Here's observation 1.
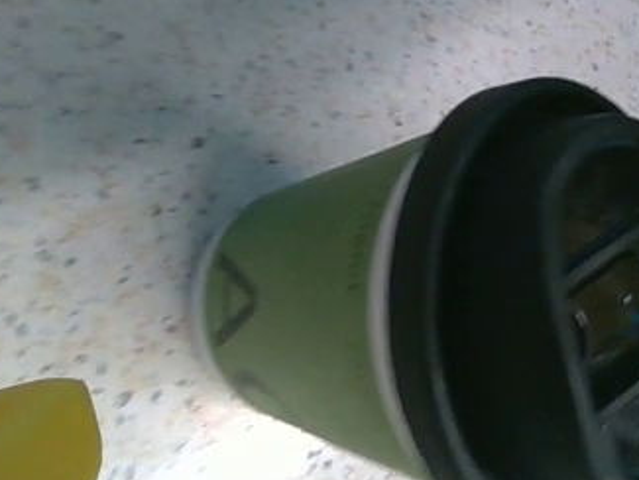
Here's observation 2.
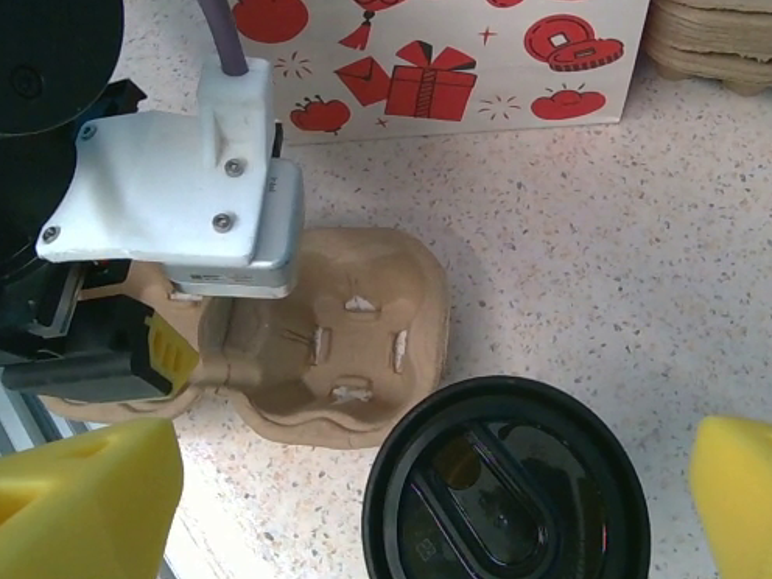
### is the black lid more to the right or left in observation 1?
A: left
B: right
B

